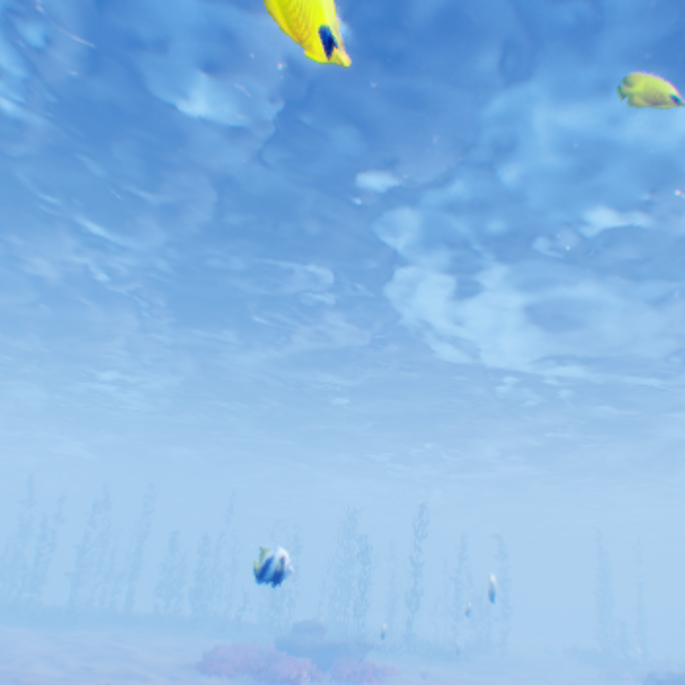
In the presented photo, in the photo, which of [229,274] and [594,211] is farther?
[229,274]

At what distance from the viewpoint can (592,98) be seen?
42.4 feet

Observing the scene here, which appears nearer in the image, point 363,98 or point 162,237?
point 363,98

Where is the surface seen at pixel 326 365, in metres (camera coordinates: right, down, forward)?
(-0.71, 1.23, 28.50)

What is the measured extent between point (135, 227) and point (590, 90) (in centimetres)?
1260

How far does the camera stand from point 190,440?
46.1m

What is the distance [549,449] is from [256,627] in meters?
21.7

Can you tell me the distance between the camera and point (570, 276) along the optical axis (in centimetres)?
1924

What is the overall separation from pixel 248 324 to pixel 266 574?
17470 millimetres

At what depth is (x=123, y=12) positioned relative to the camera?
12.1 metres

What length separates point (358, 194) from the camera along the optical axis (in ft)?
54.0

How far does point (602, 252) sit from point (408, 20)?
9256 mm

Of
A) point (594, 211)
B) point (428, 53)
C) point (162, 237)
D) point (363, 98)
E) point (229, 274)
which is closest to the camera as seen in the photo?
point (428, 53)

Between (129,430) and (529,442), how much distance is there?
2781 centimetres

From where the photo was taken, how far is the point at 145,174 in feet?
54.2

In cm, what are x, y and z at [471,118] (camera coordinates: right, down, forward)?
(269, -458, 1370)

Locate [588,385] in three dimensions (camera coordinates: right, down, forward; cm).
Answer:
(1098, 207, 2783)

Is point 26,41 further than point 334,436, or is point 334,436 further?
point 334,436

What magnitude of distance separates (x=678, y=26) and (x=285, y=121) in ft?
24.9

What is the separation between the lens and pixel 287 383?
103 feet

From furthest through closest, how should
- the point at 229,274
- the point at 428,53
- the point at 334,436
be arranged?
the point at 334,436
the point at 229,274
the point at 428,53

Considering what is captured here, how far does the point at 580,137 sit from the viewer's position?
13.9 metres

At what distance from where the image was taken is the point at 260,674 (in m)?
18.7
